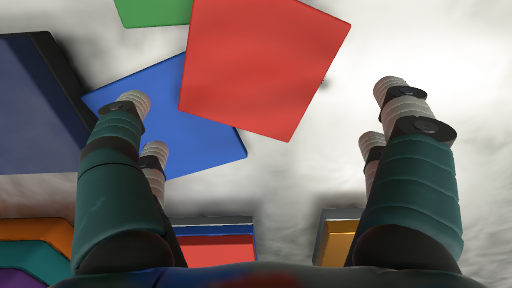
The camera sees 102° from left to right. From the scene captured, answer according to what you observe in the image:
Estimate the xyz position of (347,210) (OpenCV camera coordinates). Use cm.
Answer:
(11.7, 8.5, 26.7)

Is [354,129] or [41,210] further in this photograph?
[41,210]

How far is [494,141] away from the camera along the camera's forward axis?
0.209 m

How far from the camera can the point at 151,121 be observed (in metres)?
0.188

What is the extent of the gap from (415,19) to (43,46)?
0.266 m

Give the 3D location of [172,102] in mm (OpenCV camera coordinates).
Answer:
(-71, -35, 177)

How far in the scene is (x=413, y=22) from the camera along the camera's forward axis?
0.150 meters

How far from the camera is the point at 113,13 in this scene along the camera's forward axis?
0.148m

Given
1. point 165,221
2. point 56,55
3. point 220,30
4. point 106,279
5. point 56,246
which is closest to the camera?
point 106,279

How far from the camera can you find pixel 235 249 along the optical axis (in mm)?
255

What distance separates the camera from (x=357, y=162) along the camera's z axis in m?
0.227

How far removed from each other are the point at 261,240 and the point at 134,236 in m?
0.305

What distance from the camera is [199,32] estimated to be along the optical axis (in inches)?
5.40

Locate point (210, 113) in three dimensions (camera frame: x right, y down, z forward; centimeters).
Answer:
(-3.7, -2.5, 17.2)

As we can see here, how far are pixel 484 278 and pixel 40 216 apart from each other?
747 mm

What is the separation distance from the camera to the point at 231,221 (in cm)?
27.6

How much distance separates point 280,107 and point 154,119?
0.369ft

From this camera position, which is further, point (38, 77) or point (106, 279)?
point (38, 77)

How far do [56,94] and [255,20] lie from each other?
6.19 inches

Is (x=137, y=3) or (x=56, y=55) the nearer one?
(x=137, y=3)

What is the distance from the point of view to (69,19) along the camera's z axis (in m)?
0.151

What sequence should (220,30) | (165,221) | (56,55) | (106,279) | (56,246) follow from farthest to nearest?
(56,246) > (56,55) > (220,30) > (165,221) > (106,279)

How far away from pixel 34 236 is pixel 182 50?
0.308 metres
